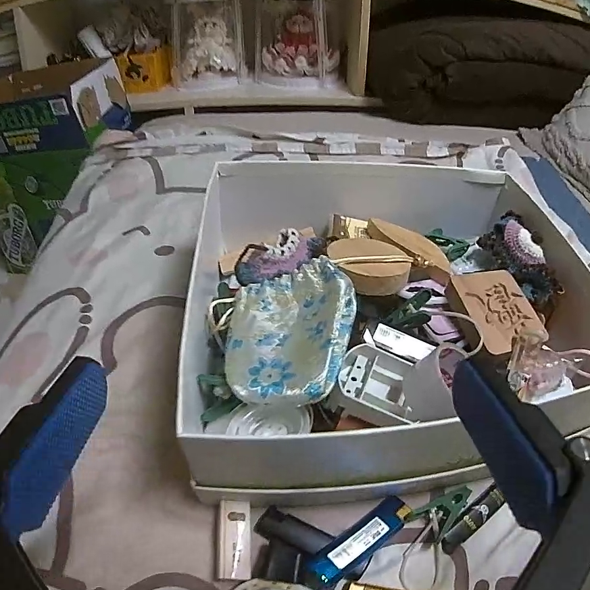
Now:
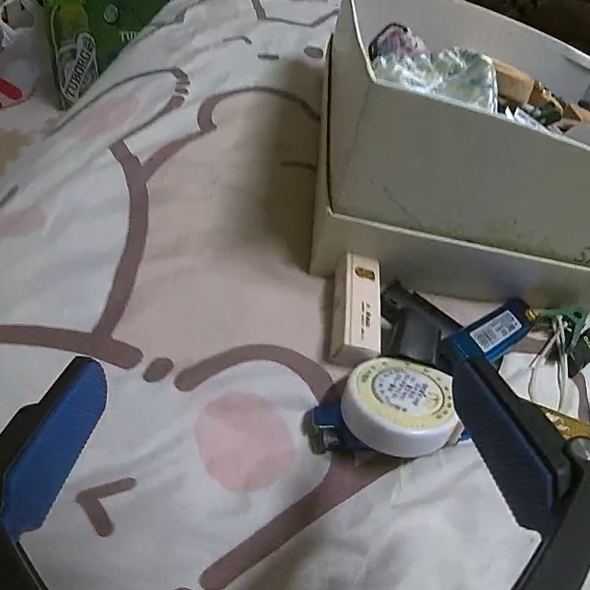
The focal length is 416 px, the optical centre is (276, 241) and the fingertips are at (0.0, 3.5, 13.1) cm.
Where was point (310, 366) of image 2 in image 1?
[203, 585]
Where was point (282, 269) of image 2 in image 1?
[180, 507]
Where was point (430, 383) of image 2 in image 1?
out of view
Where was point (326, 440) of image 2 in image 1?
out of view
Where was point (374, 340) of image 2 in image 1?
[244, 571]
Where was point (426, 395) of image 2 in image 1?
out of view
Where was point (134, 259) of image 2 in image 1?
[67, 516]
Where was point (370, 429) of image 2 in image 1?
out of view
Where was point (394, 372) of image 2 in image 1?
out of view
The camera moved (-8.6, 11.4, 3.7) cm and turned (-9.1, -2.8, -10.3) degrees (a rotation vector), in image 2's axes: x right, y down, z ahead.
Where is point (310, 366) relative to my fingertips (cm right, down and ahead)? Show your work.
In image 1: (203, 585)
Lens distortion: too large to triangulate
Depth ~ 18.8 cm
Right of the camera ~ 1.6 cm
Down from the camera ~ 5.9 cm
Offset = (right, down, depth) - fingertips = (1.6, 5.9, 18.8) - (0.0, 3.5, 13.1) = (1.6, 2.4, 5.7) cm
Would the fingertips close on that exact spot? no
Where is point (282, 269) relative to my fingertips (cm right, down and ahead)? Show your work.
In image 1: (180, 507)
Lens distortion: too large to triangulate
Depth ~ 22.5 cm
Right of the camera = (x - centre x) * depth / focal length = (282 - 276) * 22.5 / 416 = 0.3 cm
Down from the camera = (y - centre y) * depth / focal length = (269 - 241) * 22.5 / 416 = 1.5 cm
Offset = (right, down, depth) - fingertips = (0.3, 1.5, 22.5) - (0.0, 3.5, 13.1) = (0.3, -2.0, 9.4) cm
Would the fingertips close on that exact spot? no
